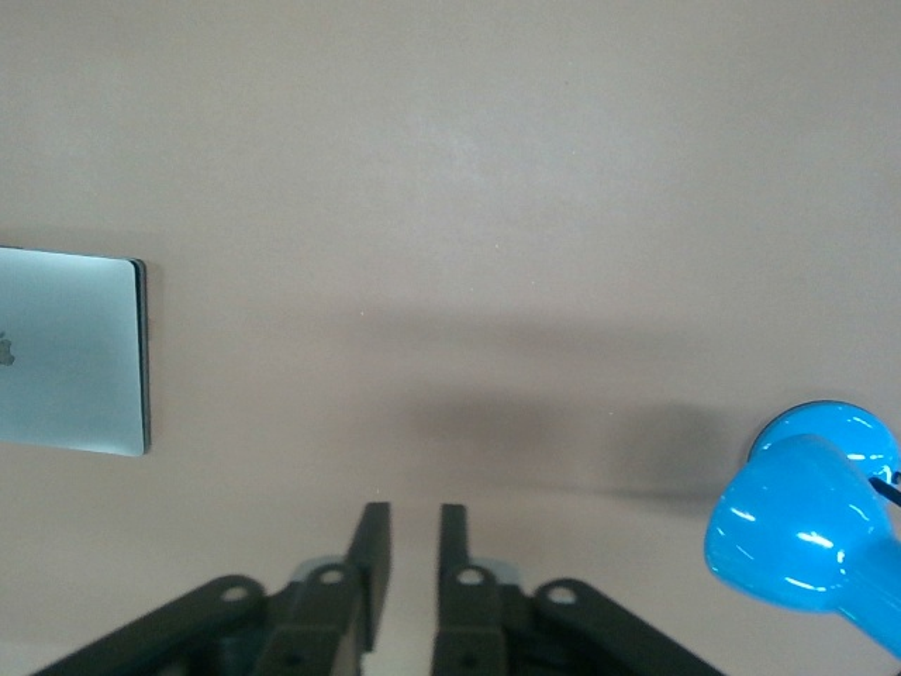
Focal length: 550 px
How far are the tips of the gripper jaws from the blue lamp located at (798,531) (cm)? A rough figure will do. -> 25 cm
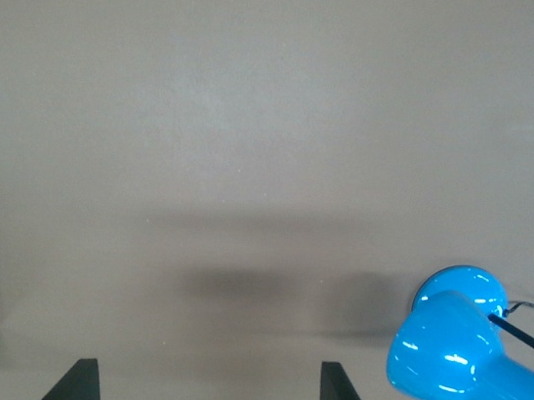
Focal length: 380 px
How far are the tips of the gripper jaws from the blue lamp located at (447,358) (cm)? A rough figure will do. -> 25 cm
